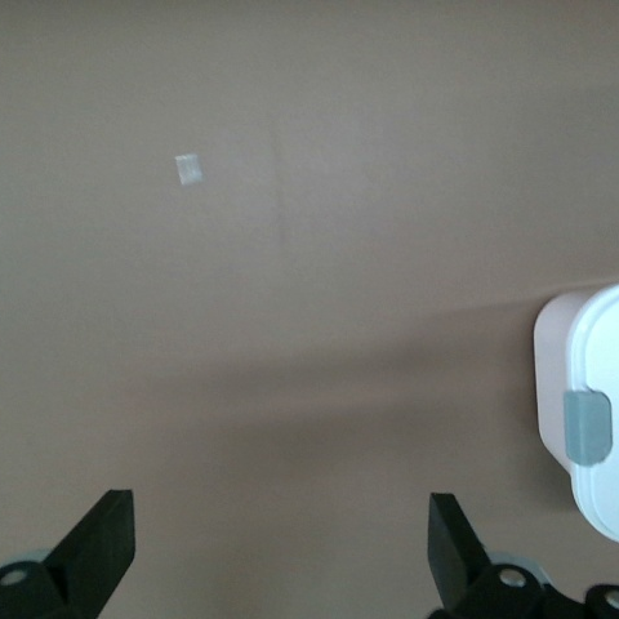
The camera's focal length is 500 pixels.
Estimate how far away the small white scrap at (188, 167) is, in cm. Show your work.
Real size: about 3.5 cm
Endpoints: (185, 153), (193, 184)
Apparent size = sqrt((193 - 185)^2 + (184 - 153)^2) = 32 px
Depth = focal length * real size / apparent size = 500 * 3.5 / 32 = 54.7 cm
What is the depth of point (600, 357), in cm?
43.4
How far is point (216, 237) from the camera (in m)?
0.562
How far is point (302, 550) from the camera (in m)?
0.623
